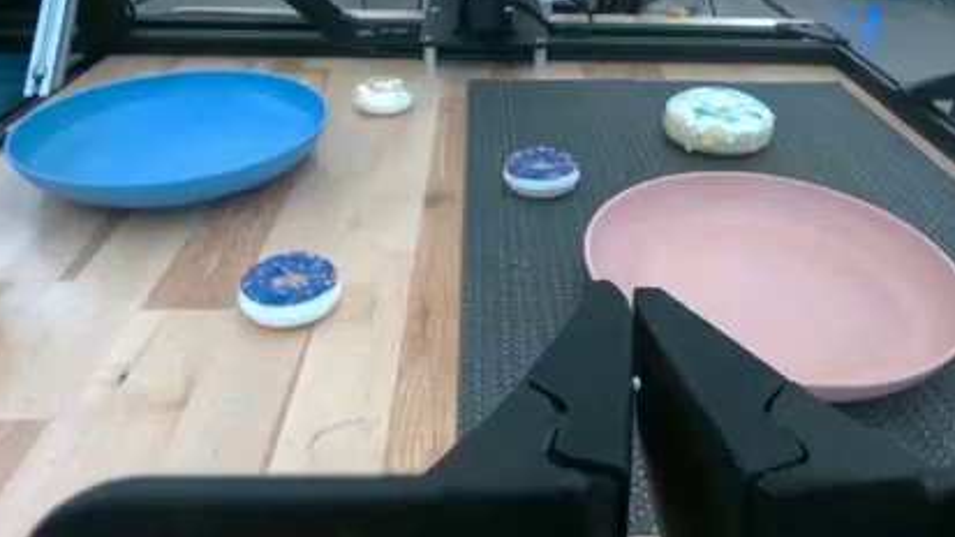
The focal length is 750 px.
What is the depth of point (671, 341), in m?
0.085
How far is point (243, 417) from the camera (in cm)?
31.5
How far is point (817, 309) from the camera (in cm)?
38.7
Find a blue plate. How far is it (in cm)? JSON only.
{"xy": [156, 142], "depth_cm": 53.0}
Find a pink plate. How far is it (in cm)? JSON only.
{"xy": [819, 281], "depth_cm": 41.2}
